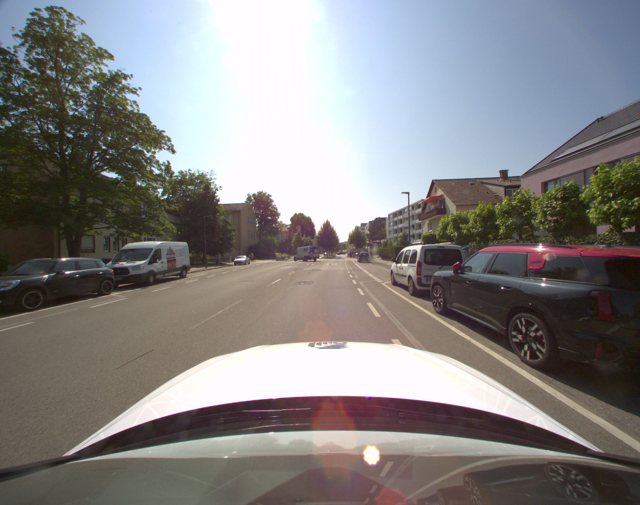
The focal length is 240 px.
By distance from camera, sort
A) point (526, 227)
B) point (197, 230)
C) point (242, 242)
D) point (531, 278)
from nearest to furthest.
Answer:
point (531, 278)
point (526, 227)
point (197, 230)
point (242, 242)

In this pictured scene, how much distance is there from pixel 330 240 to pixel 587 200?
177ft

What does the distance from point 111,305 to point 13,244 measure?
66.5 feet

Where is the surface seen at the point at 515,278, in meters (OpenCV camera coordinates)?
(2.84, 0.40, 3.56)

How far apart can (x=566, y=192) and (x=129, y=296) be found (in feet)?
53.6

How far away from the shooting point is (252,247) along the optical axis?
61.2 meters

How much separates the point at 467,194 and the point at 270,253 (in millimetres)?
47998

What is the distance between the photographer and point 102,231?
75.1ft

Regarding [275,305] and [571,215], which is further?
[571,215]

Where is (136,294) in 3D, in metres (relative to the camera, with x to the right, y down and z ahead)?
(-7.65, 1.74, 9.75)

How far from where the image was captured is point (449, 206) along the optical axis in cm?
3138

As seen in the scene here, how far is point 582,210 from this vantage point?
26.8 feet

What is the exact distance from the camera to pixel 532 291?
315 cm

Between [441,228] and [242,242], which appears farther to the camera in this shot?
[242,242]

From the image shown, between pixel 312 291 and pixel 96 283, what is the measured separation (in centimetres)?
855

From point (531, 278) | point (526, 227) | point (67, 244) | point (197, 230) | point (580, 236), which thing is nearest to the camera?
point (531, 278)

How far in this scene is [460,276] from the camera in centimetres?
491

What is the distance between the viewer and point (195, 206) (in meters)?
36.3

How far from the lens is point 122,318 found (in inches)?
231

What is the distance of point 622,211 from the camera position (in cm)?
620

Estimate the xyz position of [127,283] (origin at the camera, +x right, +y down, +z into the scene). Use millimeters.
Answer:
(-9552, 1533, 11619)

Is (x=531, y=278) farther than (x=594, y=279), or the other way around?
(x=531, y=278)

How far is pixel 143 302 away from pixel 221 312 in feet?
11.8
